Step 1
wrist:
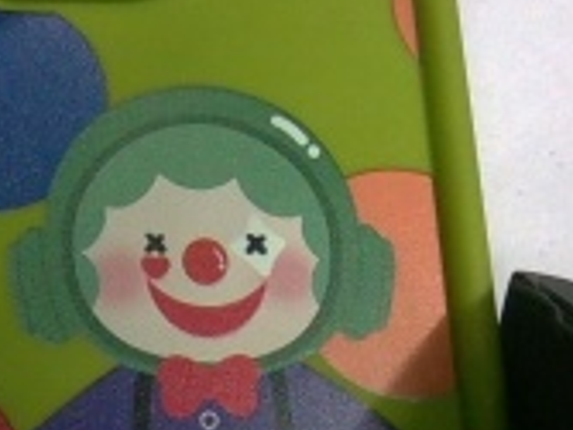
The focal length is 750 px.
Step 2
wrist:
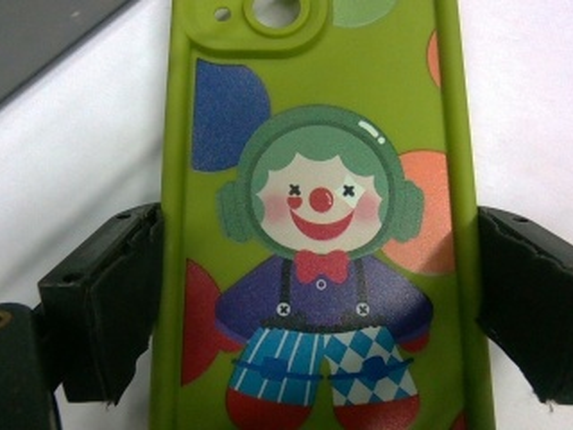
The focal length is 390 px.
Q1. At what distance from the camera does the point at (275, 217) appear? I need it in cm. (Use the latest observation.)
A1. 8.4

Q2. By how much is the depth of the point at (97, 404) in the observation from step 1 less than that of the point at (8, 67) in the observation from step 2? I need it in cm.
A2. 2.6

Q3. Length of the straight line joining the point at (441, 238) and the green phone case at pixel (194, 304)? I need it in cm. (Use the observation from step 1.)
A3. 3.1

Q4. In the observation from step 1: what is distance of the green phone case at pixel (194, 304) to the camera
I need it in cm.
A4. 8.5

